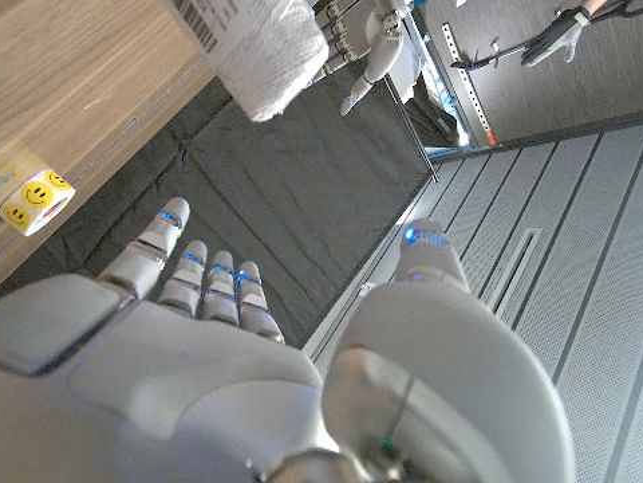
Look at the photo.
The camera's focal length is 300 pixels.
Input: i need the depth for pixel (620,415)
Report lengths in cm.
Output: 115.3
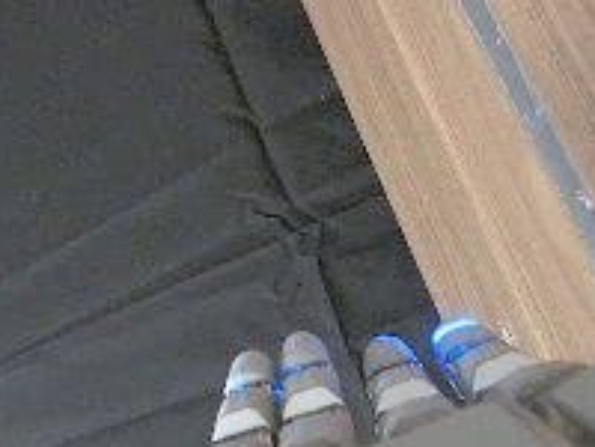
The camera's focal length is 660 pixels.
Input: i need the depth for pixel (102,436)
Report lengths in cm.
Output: 62.7
